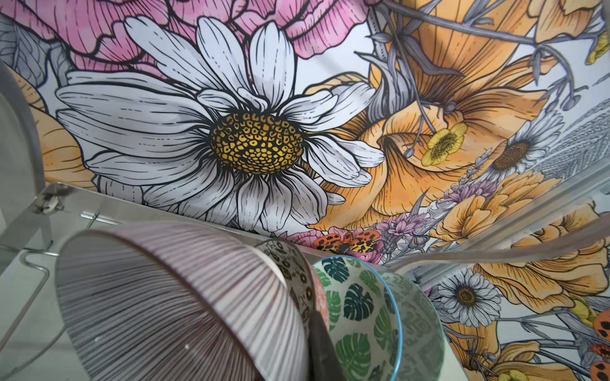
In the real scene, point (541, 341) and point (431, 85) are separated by 20.5 inches, point to point.
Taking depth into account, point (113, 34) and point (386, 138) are 11.0 inches apart.
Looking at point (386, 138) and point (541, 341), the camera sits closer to point (386, 138).
